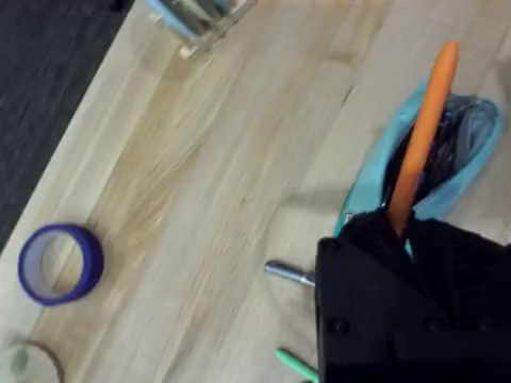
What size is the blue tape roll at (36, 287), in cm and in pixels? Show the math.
Actual span ≈ 10.3 cm
Edges: (18, 264), (102, 264)
Span in the image = 102 - 18 = 84 px
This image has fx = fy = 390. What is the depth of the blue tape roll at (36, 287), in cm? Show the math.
Distance from the camera = focal length · actual span / span in the image = 390 · 10.3 / 84 = 47.8 cm
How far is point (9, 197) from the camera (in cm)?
148.7
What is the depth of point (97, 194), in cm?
49.2
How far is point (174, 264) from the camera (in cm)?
46.8
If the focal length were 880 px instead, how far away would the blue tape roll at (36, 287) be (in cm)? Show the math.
Distance from the camera = focal length · actual span / span in the image = 880 · 10.3 / 84 = 107.9 cm
